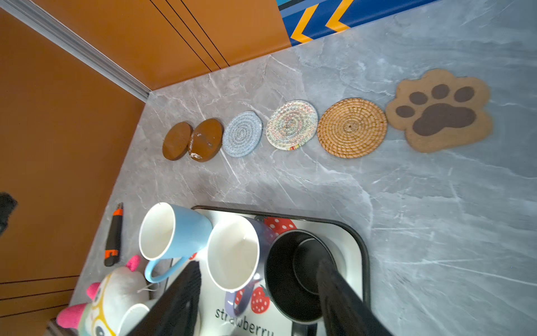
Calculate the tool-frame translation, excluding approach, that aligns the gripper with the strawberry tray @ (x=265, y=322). In the gripper's own frame, pointing the fingers straight at the strawberry tray @ (x=265, y=322) calls for a shift of 0.7 cm to the right and 24.3 cm down.
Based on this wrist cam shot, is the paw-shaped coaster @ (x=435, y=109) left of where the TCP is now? No.
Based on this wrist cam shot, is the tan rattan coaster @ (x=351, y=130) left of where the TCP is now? No.
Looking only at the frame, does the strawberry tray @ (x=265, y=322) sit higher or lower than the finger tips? The strawberry tray @ (x=265, y=322) is lower in the frame.
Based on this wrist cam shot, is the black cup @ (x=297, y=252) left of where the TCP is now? No.
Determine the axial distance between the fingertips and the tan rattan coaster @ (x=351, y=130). 24.6 cm or so.
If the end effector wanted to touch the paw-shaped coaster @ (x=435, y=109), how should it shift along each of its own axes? Move 25.4 cm to the right, 3.0 cm up and 21.1 cm forward.
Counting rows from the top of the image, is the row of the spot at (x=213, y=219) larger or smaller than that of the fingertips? The row number is smaller for the spot at (x=213, y=219).
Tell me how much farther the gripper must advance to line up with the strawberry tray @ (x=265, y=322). 9.0 cm ahead.
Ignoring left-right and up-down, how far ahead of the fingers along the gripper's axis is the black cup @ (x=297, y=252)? 13.9 cm.
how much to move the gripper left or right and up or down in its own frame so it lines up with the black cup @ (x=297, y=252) To center the black cup @ (x=297, y=252) on the tool axis, the gripper moves 5.7 cm to the right and 15.9 cm down.
